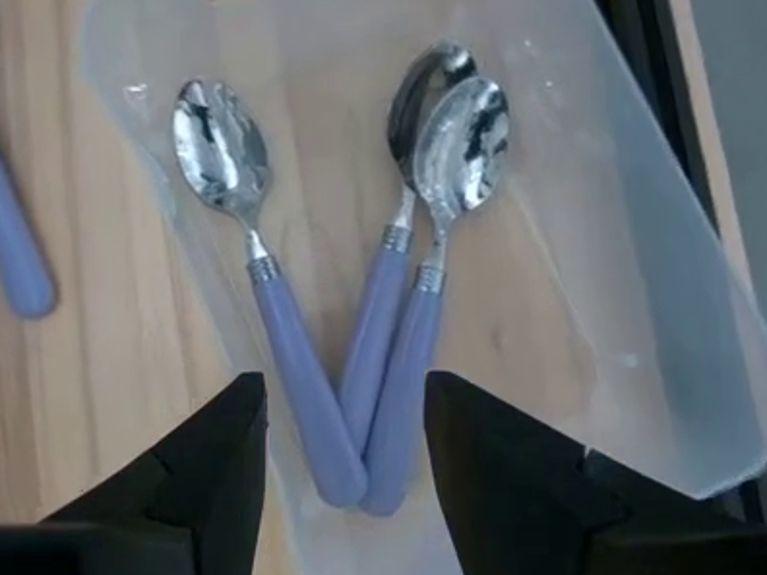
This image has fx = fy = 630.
teleop check: sideways distance from claw to the lavender handle at x=4, y=227?
A) left by 12 cm
B) right by 12 cm
=> A)
Determine the axial distance between the fingertips and the lavender handle at x=4, y=227.
A) 7 cm
B) 14 cm
=> B)
